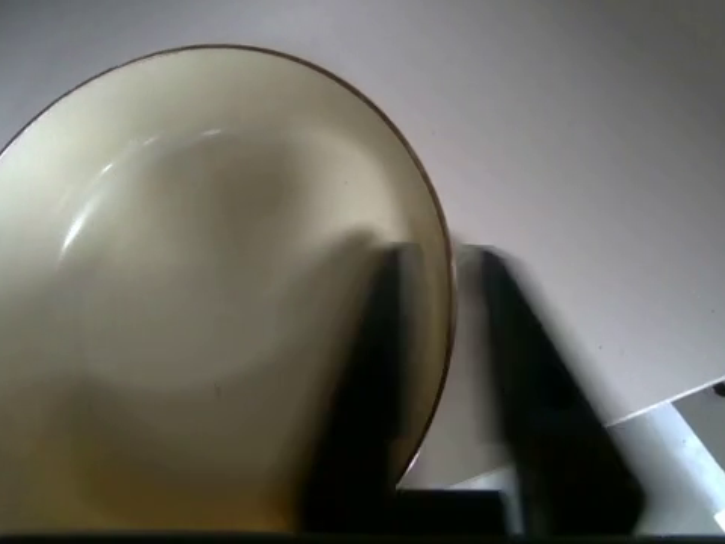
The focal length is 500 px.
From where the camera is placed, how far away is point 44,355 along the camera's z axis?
0.510ft

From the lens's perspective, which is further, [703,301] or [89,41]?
[89,41]

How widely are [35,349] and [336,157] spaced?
4.16 inches

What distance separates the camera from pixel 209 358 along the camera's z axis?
0.510 feet

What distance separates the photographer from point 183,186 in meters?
0.16

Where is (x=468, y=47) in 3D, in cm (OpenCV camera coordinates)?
(3.8, -8.0, 17.4)

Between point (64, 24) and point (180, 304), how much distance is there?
151 millimetres

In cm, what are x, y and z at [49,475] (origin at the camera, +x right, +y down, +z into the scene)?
(-8.3, 5.4, 13.9)

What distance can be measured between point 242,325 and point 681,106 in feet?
0.51

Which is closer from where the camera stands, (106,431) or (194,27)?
(106,431)

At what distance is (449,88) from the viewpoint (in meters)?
0.17

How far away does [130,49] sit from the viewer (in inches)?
8.37

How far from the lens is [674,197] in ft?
0.47

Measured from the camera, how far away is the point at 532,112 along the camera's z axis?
0.16 metres

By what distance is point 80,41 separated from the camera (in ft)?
0.72

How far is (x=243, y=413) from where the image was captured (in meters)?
0.15

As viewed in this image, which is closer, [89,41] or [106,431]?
[106,431]

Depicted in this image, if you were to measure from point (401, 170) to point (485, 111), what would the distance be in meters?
0.05

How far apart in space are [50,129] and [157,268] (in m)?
0.05

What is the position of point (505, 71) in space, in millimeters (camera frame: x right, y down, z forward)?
(50, -69, 168)

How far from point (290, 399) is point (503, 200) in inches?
3.56
